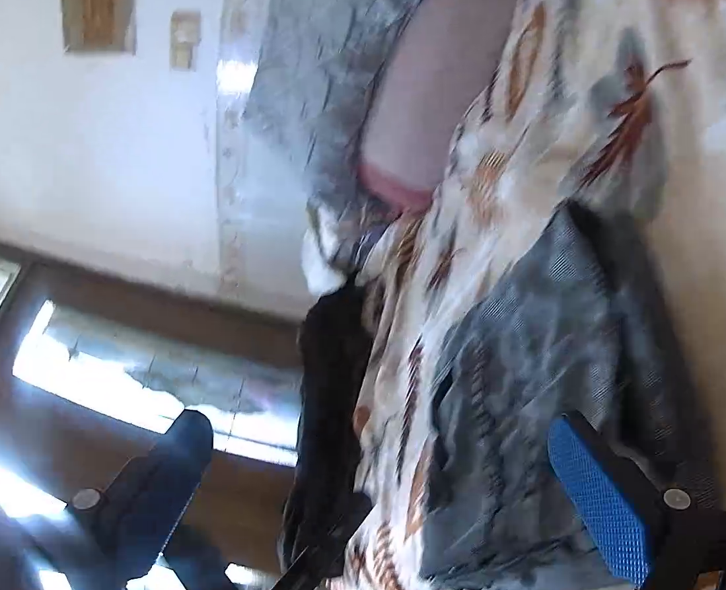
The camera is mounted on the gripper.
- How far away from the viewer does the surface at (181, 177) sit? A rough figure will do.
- Around 123 cm.
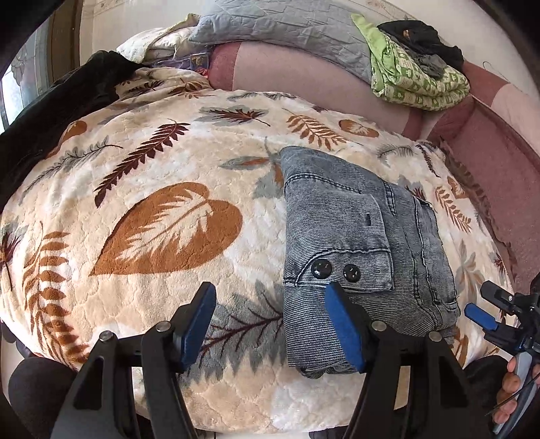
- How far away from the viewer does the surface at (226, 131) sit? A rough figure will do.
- Around 32 cm.
